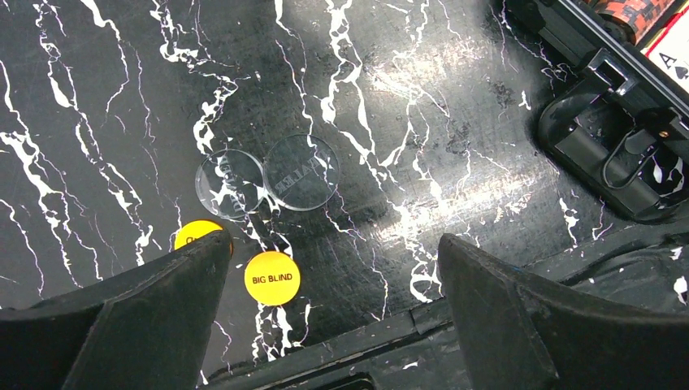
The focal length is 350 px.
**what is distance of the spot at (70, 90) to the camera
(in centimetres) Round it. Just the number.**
29

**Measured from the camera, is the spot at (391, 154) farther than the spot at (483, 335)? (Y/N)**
Y

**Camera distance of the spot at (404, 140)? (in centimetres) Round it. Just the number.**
29

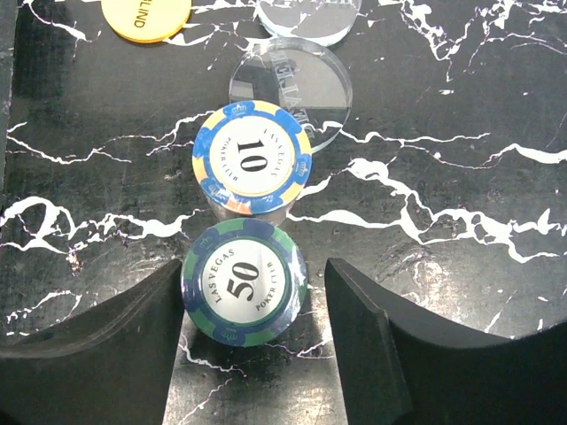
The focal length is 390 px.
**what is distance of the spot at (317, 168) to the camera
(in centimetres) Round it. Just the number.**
20

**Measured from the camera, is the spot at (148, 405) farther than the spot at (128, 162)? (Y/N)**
N

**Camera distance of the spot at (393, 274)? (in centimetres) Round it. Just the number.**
19

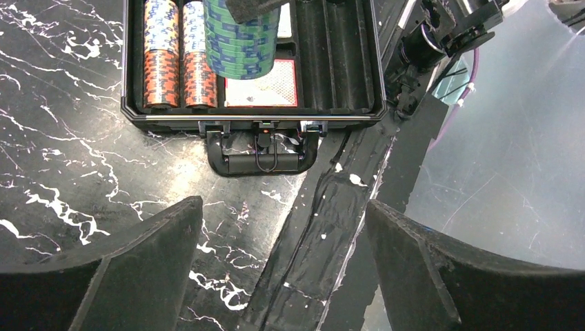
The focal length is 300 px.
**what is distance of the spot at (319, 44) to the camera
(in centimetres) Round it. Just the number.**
42

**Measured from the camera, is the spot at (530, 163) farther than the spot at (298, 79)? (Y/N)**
Y

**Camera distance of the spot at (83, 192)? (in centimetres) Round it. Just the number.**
35

